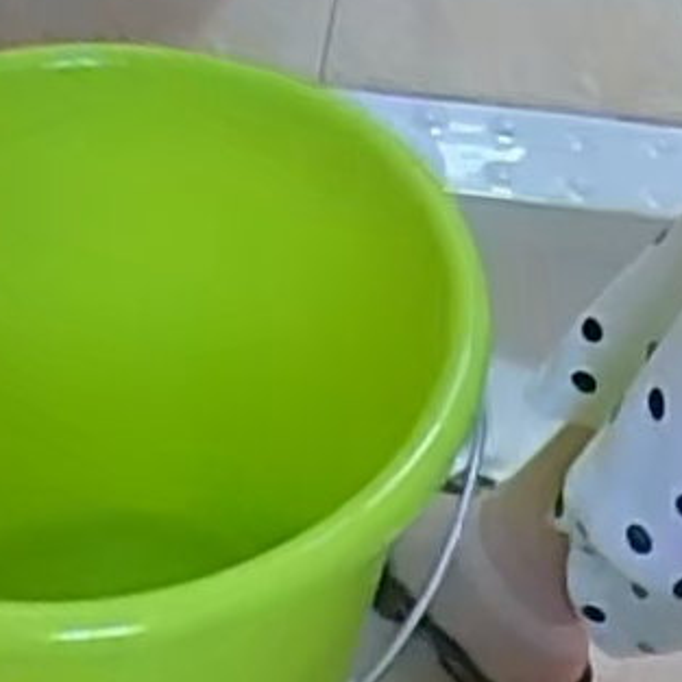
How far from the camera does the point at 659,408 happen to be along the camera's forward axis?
0.55 meters

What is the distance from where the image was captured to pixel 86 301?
693 mm

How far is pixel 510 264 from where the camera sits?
3.609 feet

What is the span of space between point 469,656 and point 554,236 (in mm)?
416

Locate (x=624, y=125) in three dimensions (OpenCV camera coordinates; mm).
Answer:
(219, -167, 1156)

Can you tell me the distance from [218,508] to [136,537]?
46 mm

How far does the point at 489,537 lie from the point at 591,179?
455 millimetres

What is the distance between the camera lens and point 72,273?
68.3 cm

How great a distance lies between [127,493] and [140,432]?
4.0 centimetres

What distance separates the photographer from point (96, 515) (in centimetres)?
77.0

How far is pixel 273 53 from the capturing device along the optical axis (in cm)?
128.2

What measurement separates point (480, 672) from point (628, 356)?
0.23 metres

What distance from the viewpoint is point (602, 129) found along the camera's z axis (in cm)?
115.1

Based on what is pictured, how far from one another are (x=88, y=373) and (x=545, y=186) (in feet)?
1.65

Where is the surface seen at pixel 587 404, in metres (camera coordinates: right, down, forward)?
(0.105, 0.026, 0.645)

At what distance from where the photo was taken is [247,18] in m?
1.25

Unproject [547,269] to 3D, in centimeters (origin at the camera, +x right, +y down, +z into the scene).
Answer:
(15.1, -5.3, 109.8)

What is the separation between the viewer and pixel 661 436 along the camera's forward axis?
0.56 m
